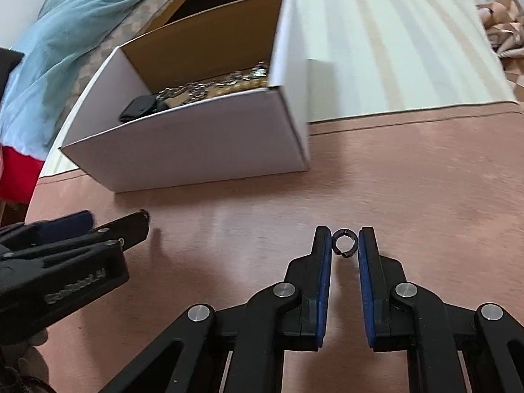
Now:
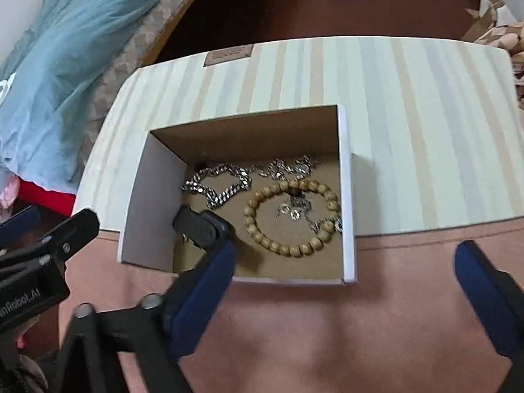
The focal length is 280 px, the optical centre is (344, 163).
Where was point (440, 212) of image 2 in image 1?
[407, 98]
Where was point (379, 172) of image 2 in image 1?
[337, 70]
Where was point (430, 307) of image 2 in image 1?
[407, 194]
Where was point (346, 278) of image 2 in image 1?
[271, 85]
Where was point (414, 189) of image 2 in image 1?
[375, 79]
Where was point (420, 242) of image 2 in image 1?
[385, 124]
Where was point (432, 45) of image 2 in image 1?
out of view
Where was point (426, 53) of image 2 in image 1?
out of view
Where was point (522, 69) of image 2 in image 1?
[498, 41]
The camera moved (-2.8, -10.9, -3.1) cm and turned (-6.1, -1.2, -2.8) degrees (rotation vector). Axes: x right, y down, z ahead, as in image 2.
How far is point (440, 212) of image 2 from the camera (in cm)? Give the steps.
Same point in image 1: (407, 98)
Lens distortion: too large to triangulate
Depth ≈ 22.2 cm
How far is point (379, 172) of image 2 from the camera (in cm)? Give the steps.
Same point in image 1: (337, 70)
Lens distortion: small
Without the rotation = (337, 70) rotated by (6.1, 1.2, 2.8) degrees = (348, 35)
Disparity in y = 35 − 172 = -137 px
Pixels from centre = 35 − 163 = -128 px
Depth = (focal length × move down − pixels from centre × move ahead) ÷ disparity = (280 × (-10.9) − (-128) × (-3.1)) ÷ (-137) = (-3052 − 396.8) ÷ (-137) = -3448.8 ÷ (-137) = 25.2 cm
